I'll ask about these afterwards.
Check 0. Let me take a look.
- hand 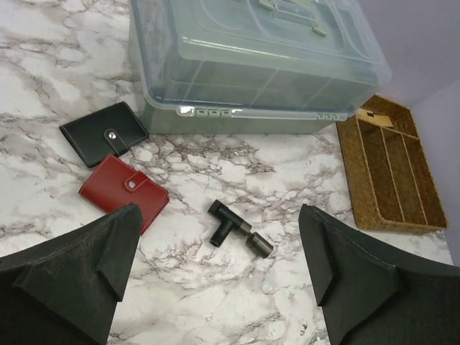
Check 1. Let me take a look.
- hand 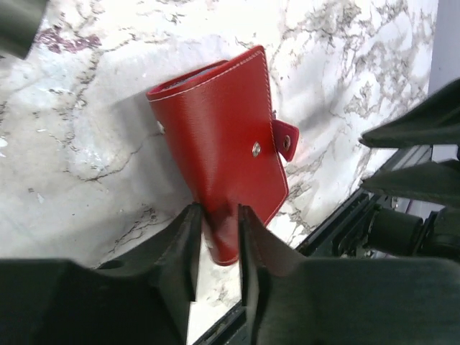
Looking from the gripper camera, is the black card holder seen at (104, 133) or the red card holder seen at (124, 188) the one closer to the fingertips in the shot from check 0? red card holder
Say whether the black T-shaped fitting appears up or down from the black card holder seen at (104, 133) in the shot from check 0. down
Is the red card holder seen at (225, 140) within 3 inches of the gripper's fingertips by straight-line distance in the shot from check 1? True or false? true
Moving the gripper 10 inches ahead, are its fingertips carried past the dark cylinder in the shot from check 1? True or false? true
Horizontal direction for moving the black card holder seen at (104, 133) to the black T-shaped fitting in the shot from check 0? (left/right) right
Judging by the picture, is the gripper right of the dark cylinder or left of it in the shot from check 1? left
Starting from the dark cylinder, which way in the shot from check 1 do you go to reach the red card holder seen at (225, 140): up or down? up
